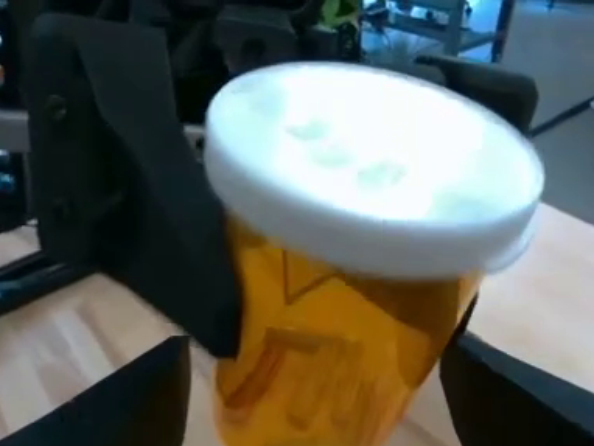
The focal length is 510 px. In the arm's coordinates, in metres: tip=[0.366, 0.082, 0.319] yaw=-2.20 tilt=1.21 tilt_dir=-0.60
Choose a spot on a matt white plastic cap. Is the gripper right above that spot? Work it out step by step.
Matt white plastic cap: pixel (350, 179)
Where the gripper would land: (329, 361)
Error right in the picture: about 0.002 m
Error up in the picture: about -0.020 m, ignoring height (the point only appears above the landing spot because of the viewpoint)
Picture right, in the arm's axes = (cos(yaw), sin(yaw)) = (cos(-2.20), sin(-2.20)) = (-0.589, -0.808)
Picture up, in the arm's axes = (-sin(yaw), cos(yaw)) = (0.808, -0.589)
Move = error right * picture right + error up * picture up = 0.002 * (-0.589, -0.808) + (-0.020) * (0.808, -0.589) = (-0.017, 0.010) m
Goal = tip + move = (0.366, 0.082) + (-0.017, 0.010) = (0.349, 0.092) m
Distance to move = sqrt((-0.017)^2 + 0.010^2) = 0.01972 m
Lined up (within 0.02 m)? 0.01972 < 0.02, so yes
